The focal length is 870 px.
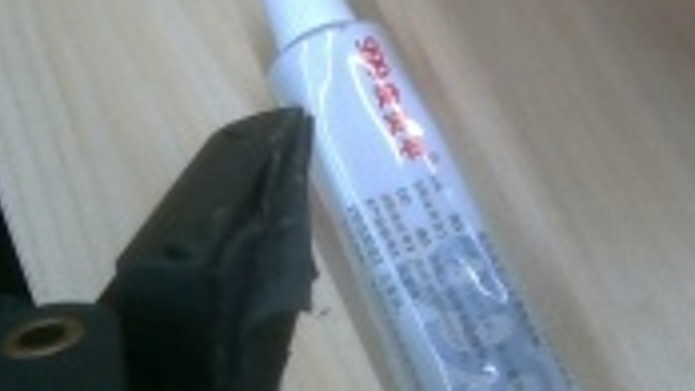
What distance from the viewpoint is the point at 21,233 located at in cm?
16.0

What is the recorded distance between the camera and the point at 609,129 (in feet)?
0.509

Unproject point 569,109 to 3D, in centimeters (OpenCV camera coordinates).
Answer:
(4.1, -1.6, 15.7)

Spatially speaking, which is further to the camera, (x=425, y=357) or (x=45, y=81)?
(x=45, y=81)

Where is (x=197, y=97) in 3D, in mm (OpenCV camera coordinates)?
(-27, -18, 164)

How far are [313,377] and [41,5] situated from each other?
8.8 centimetres

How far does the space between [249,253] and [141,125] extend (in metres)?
0.091

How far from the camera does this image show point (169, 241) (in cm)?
7.5

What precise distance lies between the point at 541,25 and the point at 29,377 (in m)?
0.121

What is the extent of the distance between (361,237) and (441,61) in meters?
0.043

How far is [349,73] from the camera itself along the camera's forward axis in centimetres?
13.9

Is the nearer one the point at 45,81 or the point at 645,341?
the point at 645,341

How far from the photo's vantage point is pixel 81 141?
0.164 metres

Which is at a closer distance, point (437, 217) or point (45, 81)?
point (437, 217)

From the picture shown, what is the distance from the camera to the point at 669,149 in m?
0.153

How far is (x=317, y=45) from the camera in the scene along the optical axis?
5.53 inches

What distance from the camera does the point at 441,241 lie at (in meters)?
0.132
